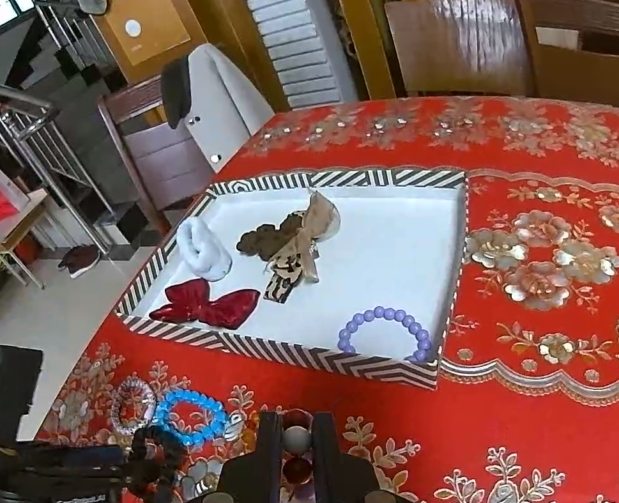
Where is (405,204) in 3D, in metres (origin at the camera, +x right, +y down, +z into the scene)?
(0.104, -0.053, 0.420)

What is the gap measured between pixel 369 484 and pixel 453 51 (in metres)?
1.08

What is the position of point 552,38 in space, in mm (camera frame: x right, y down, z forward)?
(580, -547, 720)

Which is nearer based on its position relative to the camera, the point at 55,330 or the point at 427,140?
the point at 427,140

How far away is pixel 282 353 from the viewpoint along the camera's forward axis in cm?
29.7

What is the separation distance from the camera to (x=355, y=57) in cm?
121.5

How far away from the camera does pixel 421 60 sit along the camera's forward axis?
965mm

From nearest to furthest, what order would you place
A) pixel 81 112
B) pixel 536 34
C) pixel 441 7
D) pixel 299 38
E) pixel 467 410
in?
1. pixel 467 410
2. pixel 536 34
3. pixel 441 7
4. pixel 299 38
5. pixel 81 112

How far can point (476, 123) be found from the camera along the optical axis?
531 mm

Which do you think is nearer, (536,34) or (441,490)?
(441,490)

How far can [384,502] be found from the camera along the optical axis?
2.58 inches

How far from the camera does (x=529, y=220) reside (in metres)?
0.36

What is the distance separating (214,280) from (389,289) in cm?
19.0

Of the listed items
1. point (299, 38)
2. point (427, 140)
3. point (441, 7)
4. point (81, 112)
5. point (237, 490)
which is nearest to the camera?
point (237, 490)

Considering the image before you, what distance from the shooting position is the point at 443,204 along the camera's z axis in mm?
403

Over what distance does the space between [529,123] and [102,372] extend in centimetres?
65.5

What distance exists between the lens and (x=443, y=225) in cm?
38.0

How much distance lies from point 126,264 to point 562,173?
84.40 inches

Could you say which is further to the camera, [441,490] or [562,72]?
[562,72]

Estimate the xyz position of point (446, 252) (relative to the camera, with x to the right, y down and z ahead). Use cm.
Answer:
(12.7, -0.2, 35.2)

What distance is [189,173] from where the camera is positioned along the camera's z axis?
1.09 meters

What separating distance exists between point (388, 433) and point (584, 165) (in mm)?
410

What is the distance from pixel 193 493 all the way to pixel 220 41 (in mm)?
1230
